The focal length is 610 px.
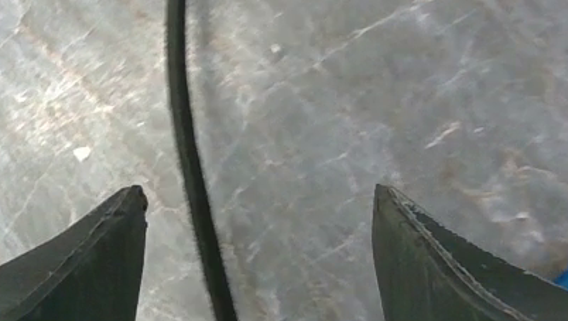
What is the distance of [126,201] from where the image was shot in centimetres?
13.0

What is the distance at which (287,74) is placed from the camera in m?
0.201

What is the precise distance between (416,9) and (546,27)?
4.2cm

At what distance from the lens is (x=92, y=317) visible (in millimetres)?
101

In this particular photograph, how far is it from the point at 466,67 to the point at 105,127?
4.77 inches

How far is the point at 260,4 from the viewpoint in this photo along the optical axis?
203mm

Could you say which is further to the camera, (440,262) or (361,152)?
(361,152)

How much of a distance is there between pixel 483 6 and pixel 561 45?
0.091ft

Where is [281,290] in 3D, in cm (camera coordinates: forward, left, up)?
(19.8, 0.1, -4.1)

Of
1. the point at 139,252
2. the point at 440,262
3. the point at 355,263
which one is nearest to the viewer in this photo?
the point at 440,262

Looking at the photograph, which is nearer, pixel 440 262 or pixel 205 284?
pixel 440 262

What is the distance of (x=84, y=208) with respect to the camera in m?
0.202

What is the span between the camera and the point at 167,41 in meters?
0.201

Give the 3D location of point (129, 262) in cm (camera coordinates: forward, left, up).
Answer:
(12.7, 3.2, -2.1)

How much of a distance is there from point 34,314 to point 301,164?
12.9 centimetres

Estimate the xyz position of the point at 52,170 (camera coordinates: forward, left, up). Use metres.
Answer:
(0.203, 0.078, -0.003)

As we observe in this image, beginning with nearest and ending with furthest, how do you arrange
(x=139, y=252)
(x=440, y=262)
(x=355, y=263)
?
1. (x=440, y=262)
2. (x=139, y=252)
3. (x=355, y=263)

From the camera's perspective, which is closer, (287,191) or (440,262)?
(440,262)

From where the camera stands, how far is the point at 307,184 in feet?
0.654

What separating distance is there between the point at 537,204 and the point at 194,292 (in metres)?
0.113

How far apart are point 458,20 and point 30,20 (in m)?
0.145

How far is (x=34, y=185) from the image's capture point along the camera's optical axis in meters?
0.203

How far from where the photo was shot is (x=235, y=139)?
0.201 meters
